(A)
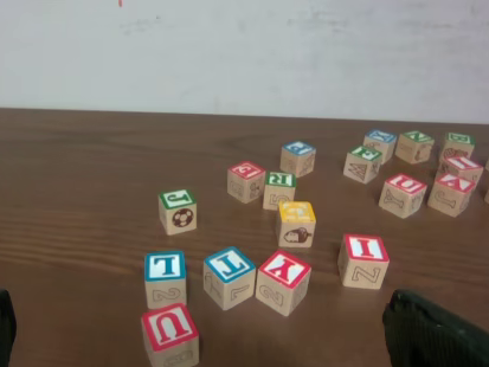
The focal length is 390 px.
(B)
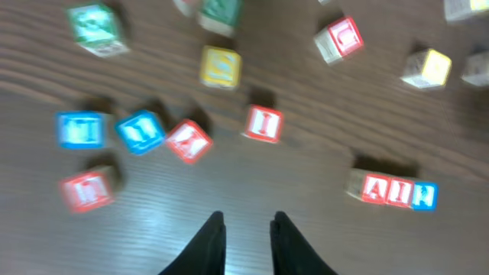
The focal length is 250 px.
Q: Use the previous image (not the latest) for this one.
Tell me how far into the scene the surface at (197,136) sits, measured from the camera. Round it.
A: Approximately 55 centimetres.
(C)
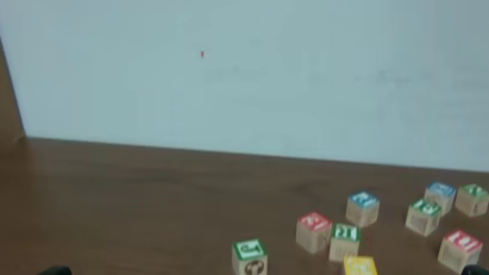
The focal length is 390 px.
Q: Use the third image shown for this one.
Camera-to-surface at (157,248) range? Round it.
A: Its depth is about 44 centimetres.
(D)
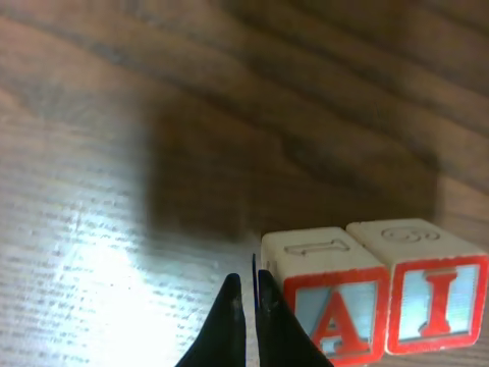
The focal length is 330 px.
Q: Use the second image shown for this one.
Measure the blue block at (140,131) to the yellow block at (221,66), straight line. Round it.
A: Approximately 9 centimetres.
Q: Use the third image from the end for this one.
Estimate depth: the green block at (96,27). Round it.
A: The depth is 21 centimetres.
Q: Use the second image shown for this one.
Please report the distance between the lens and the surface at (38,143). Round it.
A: Its depth is about 23 centimetres.
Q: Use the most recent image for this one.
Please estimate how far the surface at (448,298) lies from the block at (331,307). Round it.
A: The distance is about 4 centimetres.
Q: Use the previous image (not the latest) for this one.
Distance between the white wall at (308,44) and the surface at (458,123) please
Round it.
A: They're about 26 centimetres apart.
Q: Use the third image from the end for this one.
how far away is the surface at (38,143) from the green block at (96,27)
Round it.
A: It comes to 12 centimetres.
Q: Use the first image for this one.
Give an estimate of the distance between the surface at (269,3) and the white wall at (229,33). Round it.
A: roughly 7 centimetres
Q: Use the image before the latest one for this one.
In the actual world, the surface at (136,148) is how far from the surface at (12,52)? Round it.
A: ~26 centimetres
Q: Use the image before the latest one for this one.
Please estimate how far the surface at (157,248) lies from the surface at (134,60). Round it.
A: Approximately 33 centimetres.
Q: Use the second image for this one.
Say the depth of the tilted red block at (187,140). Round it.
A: It's about 23 centimetres away.
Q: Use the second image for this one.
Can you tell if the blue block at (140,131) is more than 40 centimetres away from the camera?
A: no
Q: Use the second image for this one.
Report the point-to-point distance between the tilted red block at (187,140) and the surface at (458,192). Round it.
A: The distance is about 35 centimetres.
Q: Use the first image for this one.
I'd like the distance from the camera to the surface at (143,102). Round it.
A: Approximately 61 centimetres.
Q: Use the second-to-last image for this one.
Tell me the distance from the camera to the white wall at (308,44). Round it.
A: Estimated at 59 centimetres.
